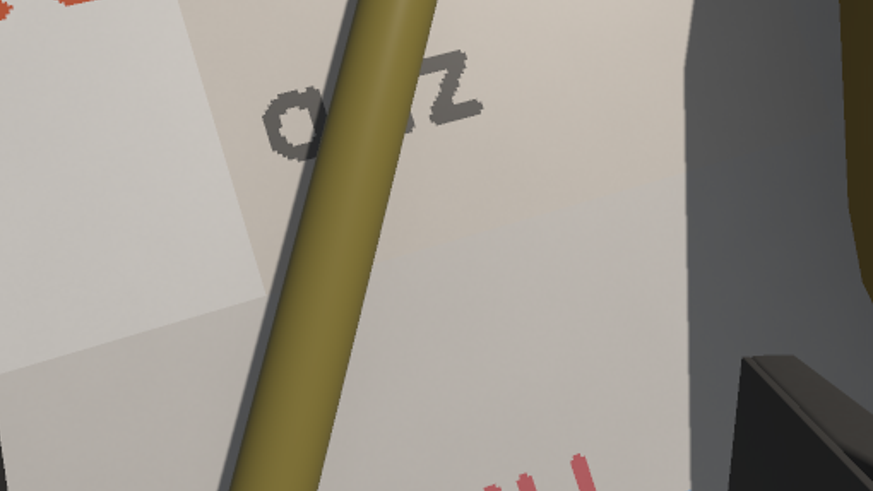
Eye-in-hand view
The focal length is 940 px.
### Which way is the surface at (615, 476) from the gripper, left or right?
Right.

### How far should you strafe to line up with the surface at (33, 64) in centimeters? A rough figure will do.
5 cm to the left.

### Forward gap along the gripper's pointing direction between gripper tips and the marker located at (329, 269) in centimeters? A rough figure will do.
Approximately 3 cm.

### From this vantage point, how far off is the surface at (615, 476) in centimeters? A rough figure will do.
Approximately 15 cm.

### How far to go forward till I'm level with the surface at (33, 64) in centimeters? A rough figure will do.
Approximately 5 cm.

